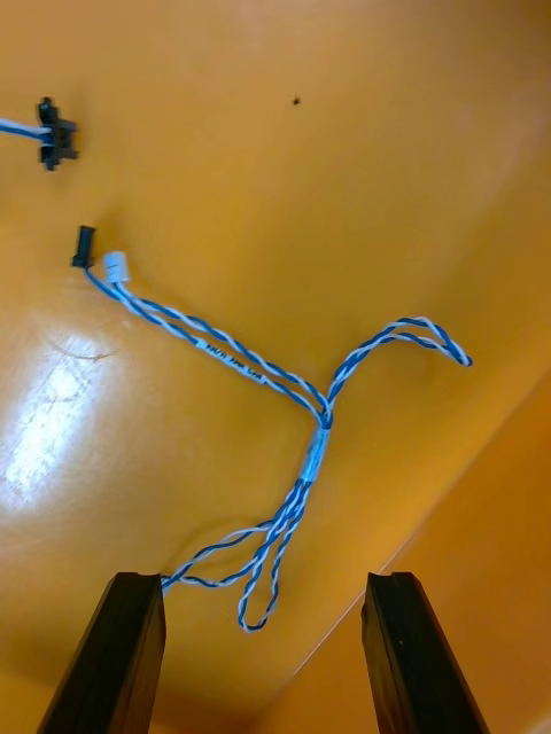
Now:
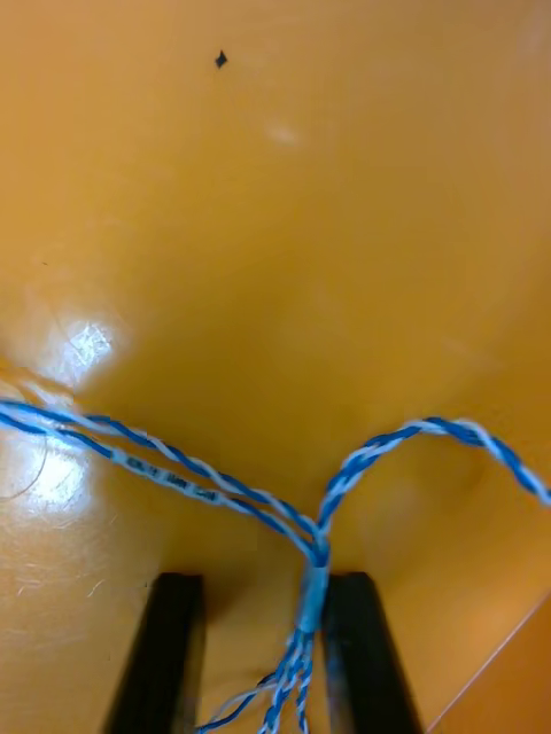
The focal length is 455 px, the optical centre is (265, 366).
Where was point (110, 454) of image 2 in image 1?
[196, 342]
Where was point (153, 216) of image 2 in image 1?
[247, 186]
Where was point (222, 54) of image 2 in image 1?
[298, 99]
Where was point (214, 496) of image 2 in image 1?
[260, 376]
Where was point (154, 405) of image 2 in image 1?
[230, 308]
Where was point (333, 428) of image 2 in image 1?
[342, 335]
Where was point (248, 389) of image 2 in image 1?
[291, 302]
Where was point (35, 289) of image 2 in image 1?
[169, 225]
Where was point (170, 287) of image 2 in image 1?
[251, 231]
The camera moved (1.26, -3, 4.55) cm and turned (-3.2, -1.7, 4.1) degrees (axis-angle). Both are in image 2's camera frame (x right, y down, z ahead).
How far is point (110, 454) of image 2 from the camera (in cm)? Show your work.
Same point in image 1: (196, 342)
Lens distortion: small
Without the rotation = (196, 342) rotated by (3.2, 1.7, -4.1) degrees = (207, 321)
Disparity in y = 321 - 454 = -133 px
Pixels from centre = 321 - 366 = -45 px
Depth = (focal length · move down - pixels from centre · move ahead) / disparity = (455 · (-3) - (-45) · 4.55) / (-133) = (-1365 - (-204.75)) / (-133) = -1160.25 / (-133) = 8.7 cm
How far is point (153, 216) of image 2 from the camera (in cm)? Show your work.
Same point in image 1: (247, 186)
Lens distortion: small
Without the rotation = (247, 186) rotated by (3.2, 1.7, -4.1) degrees = (246, 157)
Disparity in x = 246 - 153 = 93 px
Pixels from centre = 246 - 265 = -19 px
Depth = (focal length · move right - pixels from centre · move ahead) / disparity = (455 · 1.26 - (-19) · 4.55) / 93 = (573.3 - (-86.45)) / 93 = 659.75 / 93 = 7.1 cm
